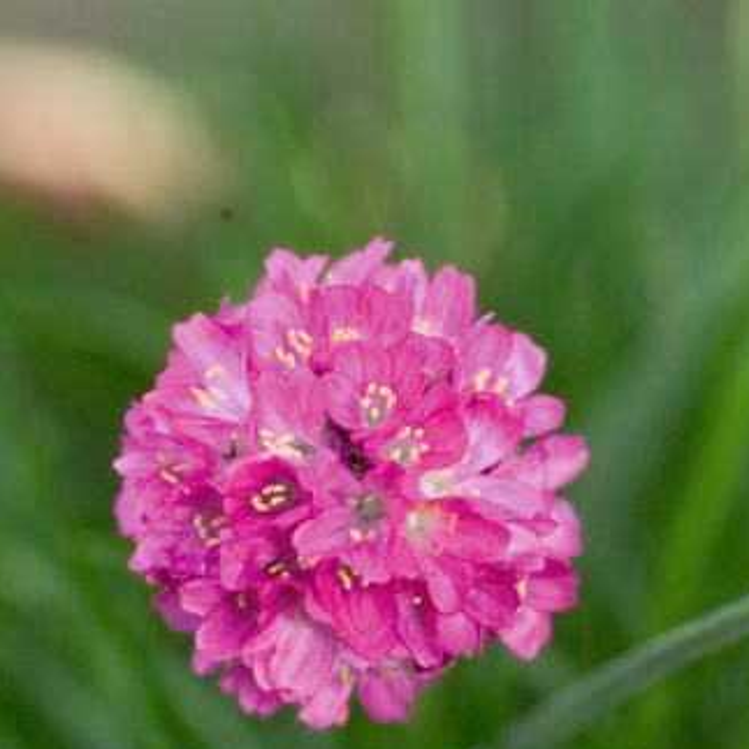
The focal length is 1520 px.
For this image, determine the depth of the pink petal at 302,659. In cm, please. Estimated at 7.4 cm.
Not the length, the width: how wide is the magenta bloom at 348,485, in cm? roughly 2.3 cm
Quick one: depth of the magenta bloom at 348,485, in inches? It's 2.8 in away.
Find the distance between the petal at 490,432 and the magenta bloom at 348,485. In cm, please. approx 0.8 cm
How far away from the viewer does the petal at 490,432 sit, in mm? That's 74 mm.
